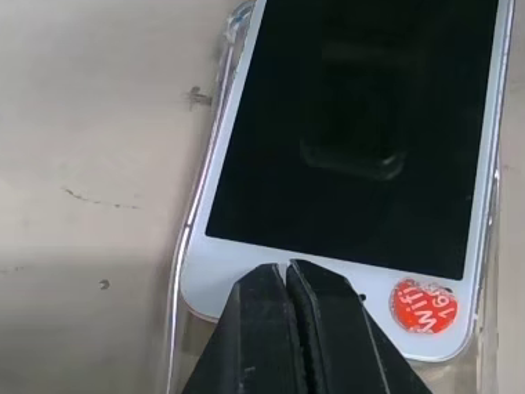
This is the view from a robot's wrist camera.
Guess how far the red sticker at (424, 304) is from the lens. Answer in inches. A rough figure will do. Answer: 4 in.
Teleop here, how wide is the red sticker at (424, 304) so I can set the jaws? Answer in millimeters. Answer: 12 mm.
